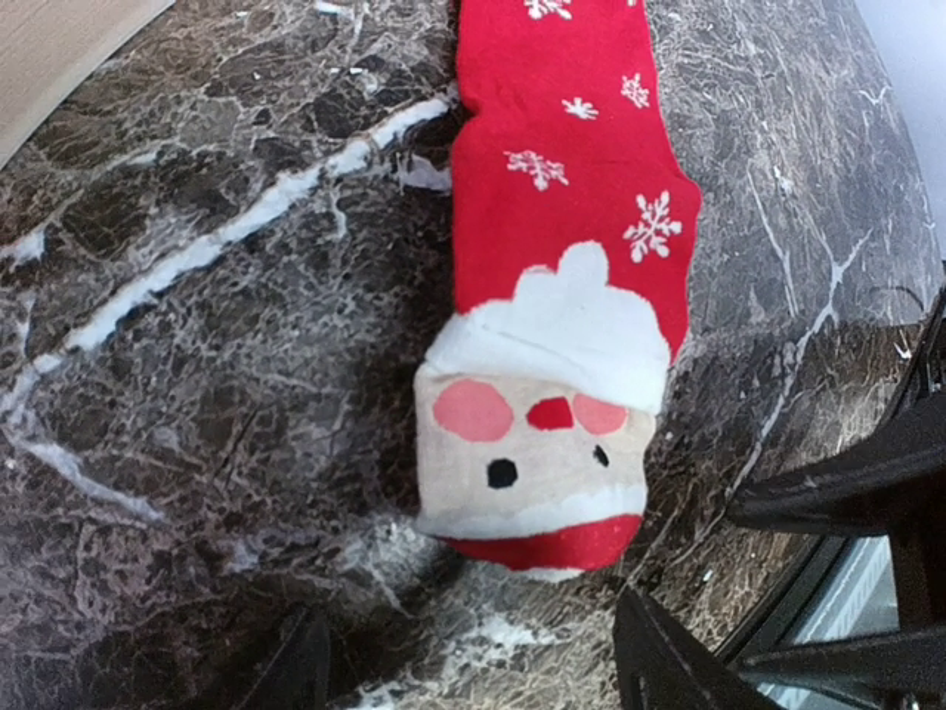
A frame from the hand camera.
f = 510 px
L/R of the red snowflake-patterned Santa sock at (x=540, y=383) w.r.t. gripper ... Right
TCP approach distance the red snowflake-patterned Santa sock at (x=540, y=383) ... 3.9 centimeters
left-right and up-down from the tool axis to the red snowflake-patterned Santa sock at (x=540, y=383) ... Right: 1.6 centimeters; up: 3.3 centimeters
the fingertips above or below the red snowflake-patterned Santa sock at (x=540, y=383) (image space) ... Below
